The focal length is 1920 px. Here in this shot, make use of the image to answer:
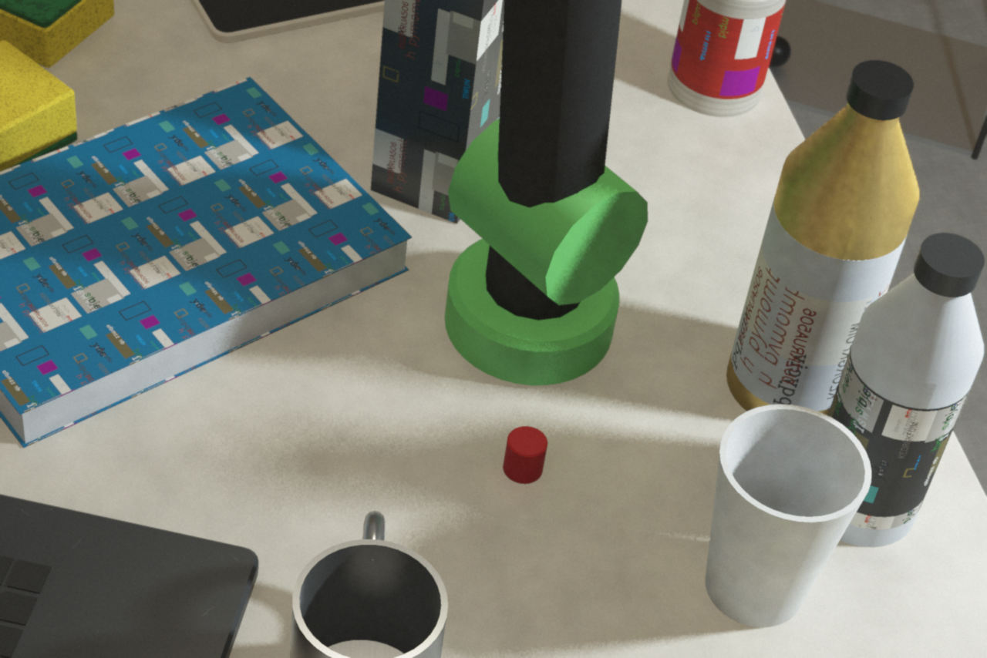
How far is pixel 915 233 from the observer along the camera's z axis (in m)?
2.454

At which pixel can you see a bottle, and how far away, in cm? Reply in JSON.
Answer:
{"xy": [827, 246], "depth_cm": 95.7}

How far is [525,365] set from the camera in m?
1.040

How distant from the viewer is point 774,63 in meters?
2.631

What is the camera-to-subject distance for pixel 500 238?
1002 mm

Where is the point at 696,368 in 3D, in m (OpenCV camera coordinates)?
(0.114, 0.022, 1.078)

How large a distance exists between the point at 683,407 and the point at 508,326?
0.354ft

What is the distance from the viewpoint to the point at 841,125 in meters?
0.938

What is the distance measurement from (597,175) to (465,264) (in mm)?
118

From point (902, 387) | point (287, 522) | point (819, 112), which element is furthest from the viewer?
point (819, 112)

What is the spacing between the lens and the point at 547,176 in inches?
37.99

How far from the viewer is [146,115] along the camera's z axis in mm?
1140

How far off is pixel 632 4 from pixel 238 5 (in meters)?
0.268

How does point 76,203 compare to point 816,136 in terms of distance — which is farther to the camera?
point 76,203

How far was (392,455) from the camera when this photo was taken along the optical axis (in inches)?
39.83

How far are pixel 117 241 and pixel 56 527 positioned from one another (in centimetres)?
19.0

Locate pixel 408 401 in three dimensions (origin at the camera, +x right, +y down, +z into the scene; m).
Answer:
(-0.046, 0.039, 1.039)

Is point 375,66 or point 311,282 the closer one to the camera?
point 311,282
